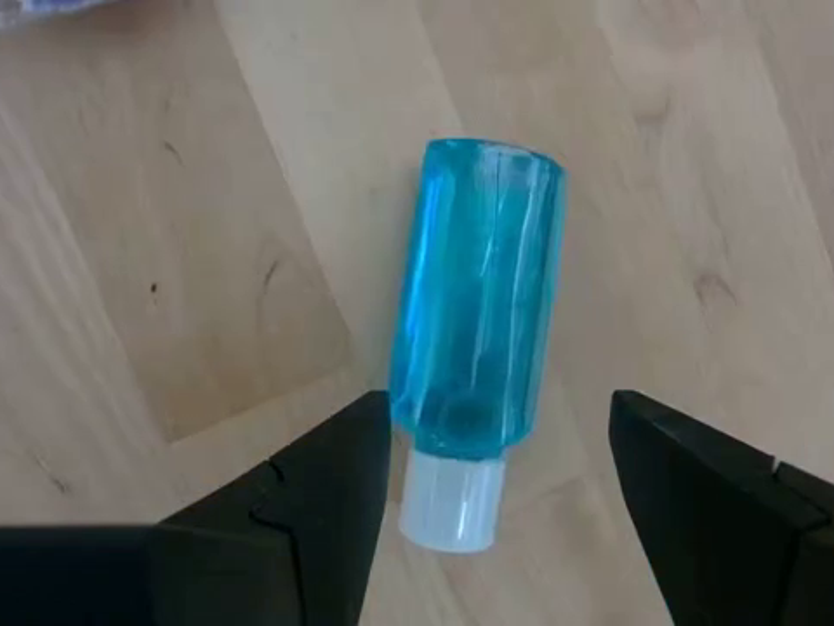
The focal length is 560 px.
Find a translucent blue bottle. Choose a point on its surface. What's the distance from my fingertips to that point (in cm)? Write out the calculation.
Where the fingertips would meet: at (500, 411), depth: about 10.9 cm
Translucent blue bottle: at (476, 327), depth: about 11.9 cm
Ahead = object depth - fingertip depth = 11.9 - 10.9 = 1.0 cm
Right of the fingertips: about -0.4 cm
Down from the fingertips: about -1.6 cm
Total distance = sqrt(ahead^2 + right^2 + down^2) = sqrt(1.0^2 + (-0.4)^2 + (-1.6)^2) = 1.9 cm
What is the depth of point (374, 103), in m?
0.136
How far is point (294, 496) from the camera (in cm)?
6.4
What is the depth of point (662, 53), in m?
0.153
